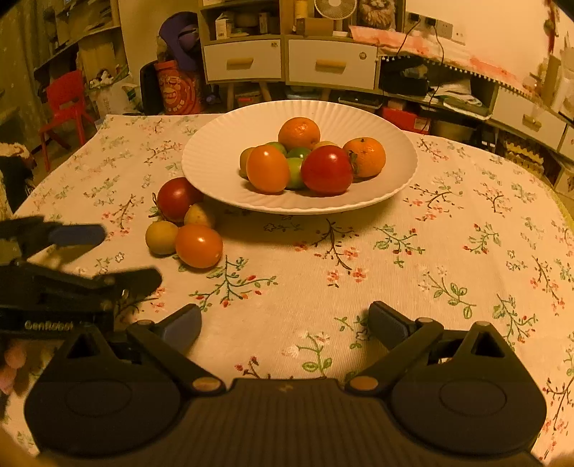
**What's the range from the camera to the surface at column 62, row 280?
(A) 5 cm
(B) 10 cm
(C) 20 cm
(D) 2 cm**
(B) 10 cm

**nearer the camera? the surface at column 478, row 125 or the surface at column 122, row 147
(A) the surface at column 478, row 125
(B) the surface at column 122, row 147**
(B) the surface at column 122, row 147

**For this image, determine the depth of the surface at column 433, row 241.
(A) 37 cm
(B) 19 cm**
(B) 19 cm

